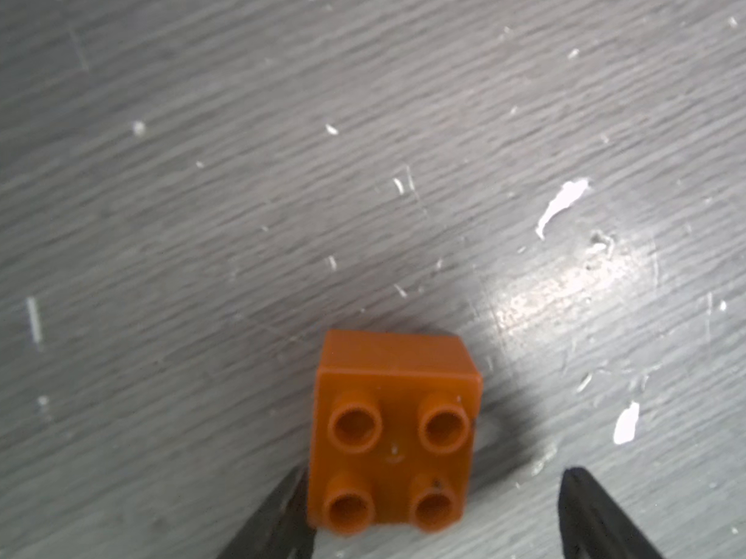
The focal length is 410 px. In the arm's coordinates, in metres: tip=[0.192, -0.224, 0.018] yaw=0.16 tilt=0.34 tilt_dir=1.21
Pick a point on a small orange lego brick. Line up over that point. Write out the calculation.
Small orange lego brick: at (396, 431)
Going straight down, the gripper lands at: (425, 474)
Error right in the image ≈ -0.009 m
Error up in the image ≈ 0.025 m
Image right, in the arm's axes = (cos(yaw), sin(yaw)) = (cos(0.16), sin(0.16)) = (0.987, 0.159)
Image up, in the arm's axes = (-sin(yaw), cos(yaw)) = (-0.159, 0.987)
Move = error right * image right + error up * image up = -0.009 * (0.987, 0.159) + 0.025 * (-0.159, 0.987) = (-0.013, 0.023) m
Goal = tip + move = (0.192, -0.224) + (-0.013, 0.023) = (0.179, -0.201) m
Length of the move = sqrt((-0.013)^2 + 0.023^2) = 0.026 m
Lined up before the move (within 0.02 m)? 0.026 >= 0.02, so no
